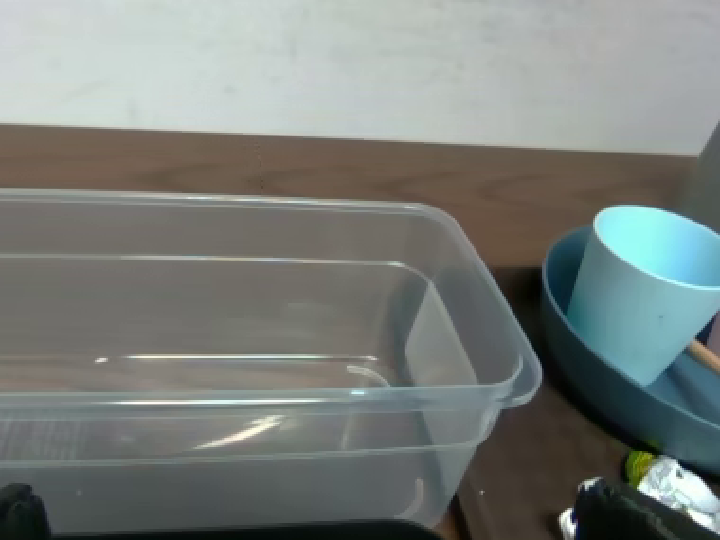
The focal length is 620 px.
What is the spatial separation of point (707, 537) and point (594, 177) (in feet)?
1.96

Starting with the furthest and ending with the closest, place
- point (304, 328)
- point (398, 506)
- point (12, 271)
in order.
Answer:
1. point (304, 328)
2. point (12, 271)
3. point (398, 506)

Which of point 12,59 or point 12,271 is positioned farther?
point 12,59

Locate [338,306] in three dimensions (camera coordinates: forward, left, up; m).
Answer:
(0.332, 0.012, -0.020)

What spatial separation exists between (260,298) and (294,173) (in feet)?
0.82

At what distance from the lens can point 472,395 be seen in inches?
8.23

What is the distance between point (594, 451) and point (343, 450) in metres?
0.17

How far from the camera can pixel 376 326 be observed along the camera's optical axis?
0.34 metres

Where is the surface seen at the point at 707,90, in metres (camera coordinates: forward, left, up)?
(0.667, -0.354, 0.183)

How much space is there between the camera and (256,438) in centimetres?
20.6

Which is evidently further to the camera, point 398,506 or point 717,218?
point 717,218

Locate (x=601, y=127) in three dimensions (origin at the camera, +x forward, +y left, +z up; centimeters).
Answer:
(66.9, -24.9, 14.7)

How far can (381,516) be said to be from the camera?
252 mm

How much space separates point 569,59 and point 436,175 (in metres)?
0.18

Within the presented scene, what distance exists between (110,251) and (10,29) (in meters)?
0.35

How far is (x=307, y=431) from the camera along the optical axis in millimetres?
205

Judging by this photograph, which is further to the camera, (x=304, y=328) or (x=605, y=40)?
(x=605, y=40)

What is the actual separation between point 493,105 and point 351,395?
0.50 metres

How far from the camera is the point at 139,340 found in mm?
320

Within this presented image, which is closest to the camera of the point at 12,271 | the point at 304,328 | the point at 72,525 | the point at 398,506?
the point at 72,525

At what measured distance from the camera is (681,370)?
38.5 centimetres

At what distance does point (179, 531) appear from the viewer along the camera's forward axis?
0.693 feet

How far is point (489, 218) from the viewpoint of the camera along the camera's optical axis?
526mm
